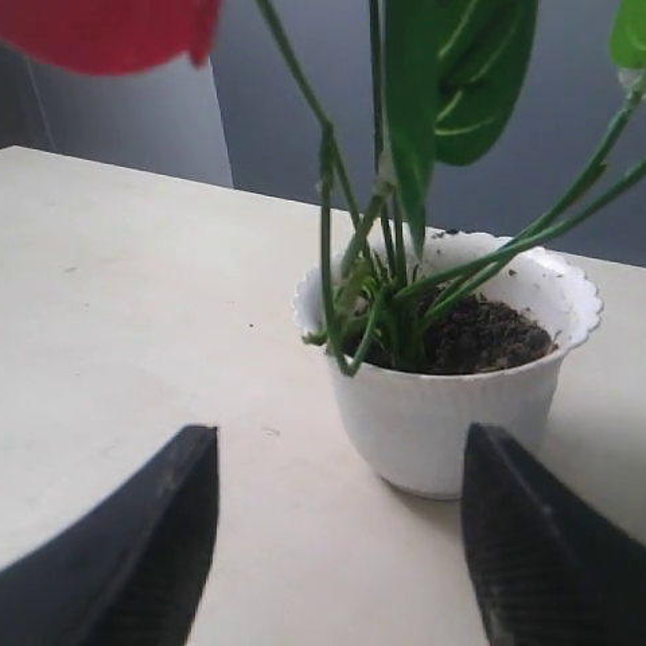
- gripper advance to level with the green leaf near (x=485, y=34) (cm): 5
- vertical end effector jog to the green leaf near (x=485, y=34) in wrist frame (cm; count up as positive): +7
- side shift to align with the green leaf near (x=485, y=34) (cm; positive means right): +3
